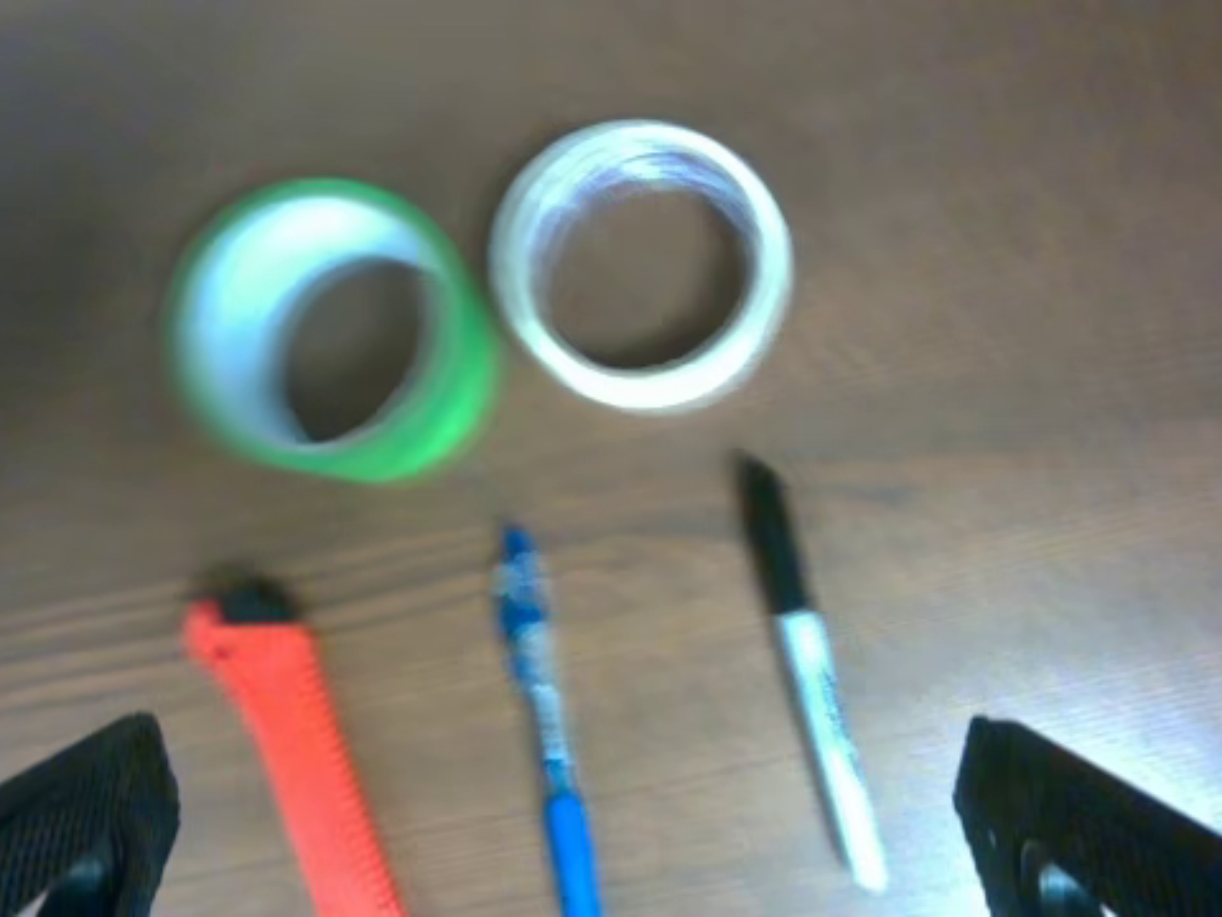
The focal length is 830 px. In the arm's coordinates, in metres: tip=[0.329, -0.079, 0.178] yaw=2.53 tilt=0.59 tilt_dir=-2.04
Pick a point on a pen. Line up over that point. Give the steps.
Pen: pixel (798, 622)
Where the gripper would land: (624, 645)
Gap right in the picture ≈ 0.055 m
Gap up in the picture ≈ 0.008 m
Picture right, in the arm's axes = (cos(yaw), sin(yaw)) = (cos(2.53), sin(2.53)) = (-0.819, 0.574)
Picture up, in the arm's axes = (-sin(yaw), cos(yaw)) = (-0.574, -0.819)
Move = gap right × picture right + gap up × picture up = 0.055 × (-0.819, 0.574) + 0.008 × (-0.574, -0.819) = (-0.050, 0.025) m
Target = tip + move = (0.329, -0.079) + (-0.050, 0.025) = (0.279, -0.054) m
Distance to move = √((-0.050)² + 0.025²) = 0.056 m
Already lined up (within 0.02 m)? 0.056 ≥ 0.02, so no
